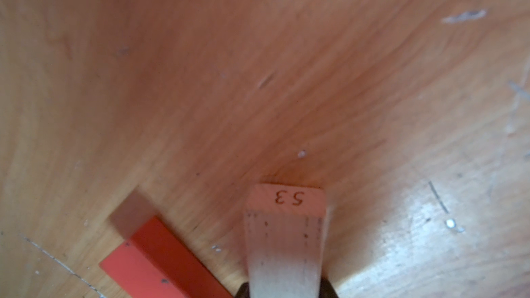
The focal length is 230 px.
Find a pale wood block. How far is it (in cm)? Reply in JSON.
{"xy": [285, 223], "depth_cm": 6.8}
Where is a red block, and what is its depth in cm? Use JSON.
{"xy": [153, 267], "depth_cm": 9.4}
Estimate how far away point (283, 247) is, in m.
0.071
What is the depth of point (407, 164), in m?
0.069
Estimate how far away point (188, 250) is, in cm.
10.6
